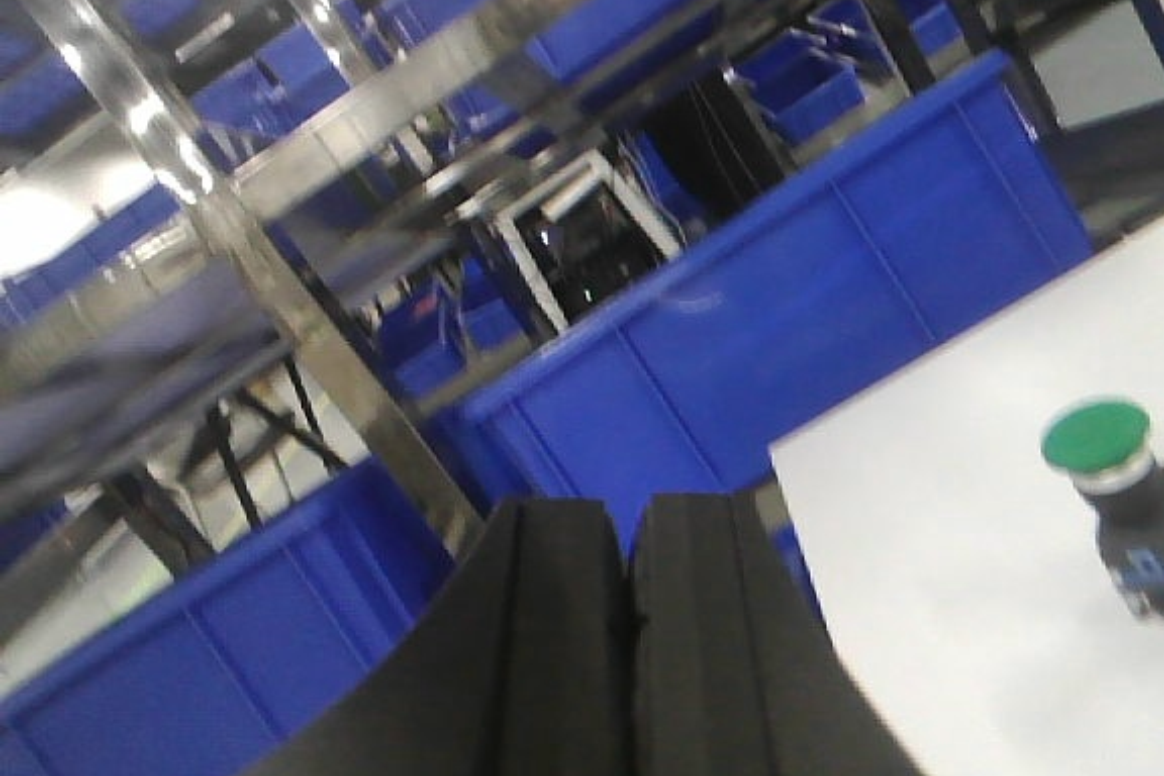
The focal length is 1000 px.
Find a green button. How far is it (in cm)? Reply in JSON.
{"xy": [1094, 437], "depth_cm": 35.8}
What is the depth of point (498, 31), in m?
0.688
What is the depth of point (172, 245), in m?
0.727
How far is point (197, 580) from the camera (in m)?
0.776
